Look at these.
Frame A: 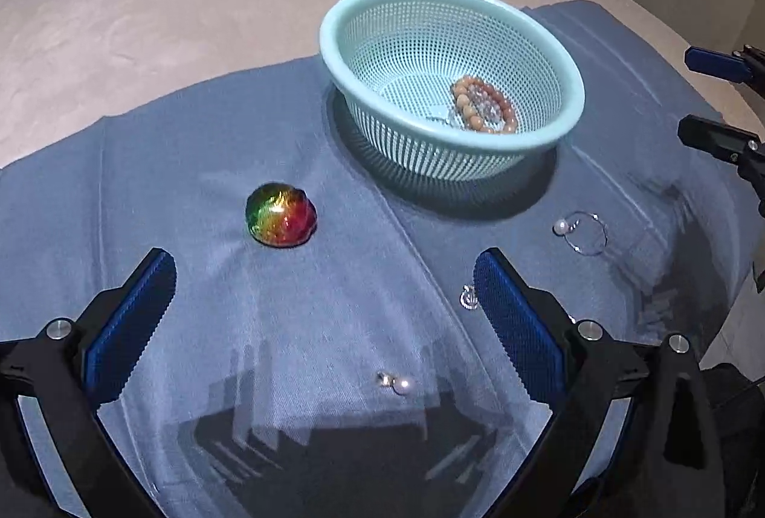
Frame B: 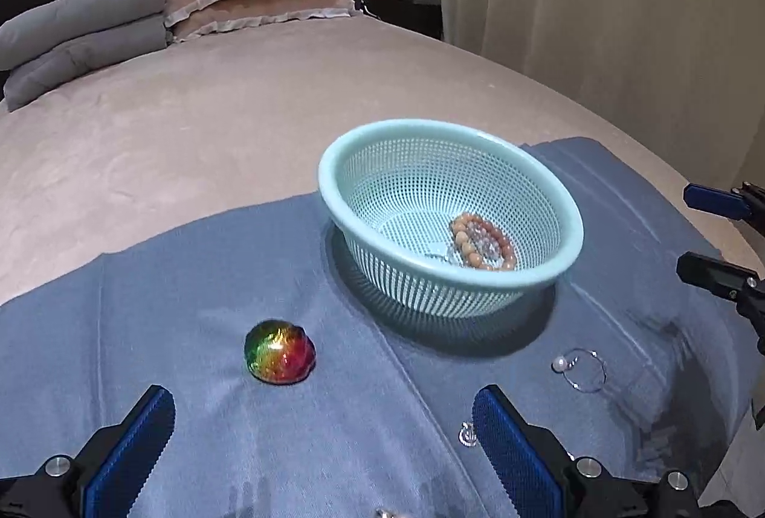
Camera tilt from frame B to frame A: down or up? Down
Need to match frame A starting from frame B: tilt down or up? Down
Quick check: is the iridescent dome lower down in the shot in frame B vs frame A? Yes
